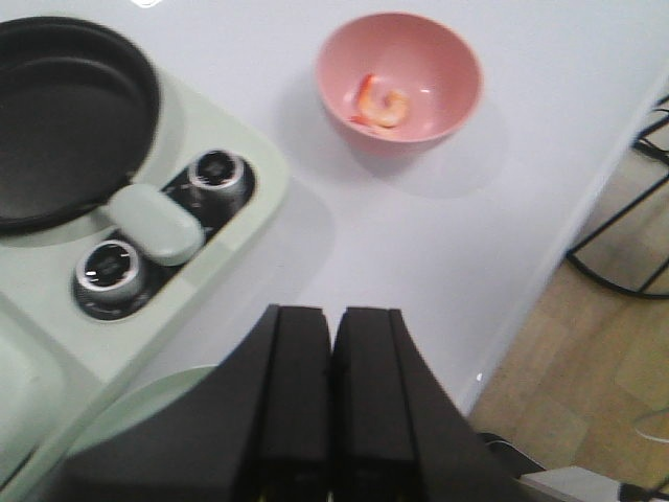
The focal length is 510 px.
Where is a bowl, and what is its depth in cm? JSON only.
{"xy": [400, 78], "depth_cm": 45.9}
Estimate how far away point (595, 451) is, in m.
1.105
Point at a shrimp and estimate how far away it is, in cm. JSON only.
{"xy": [389, 114], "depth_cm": 44.3}
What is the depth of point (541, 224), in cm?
42.4
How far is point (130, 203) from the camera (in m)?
0.293
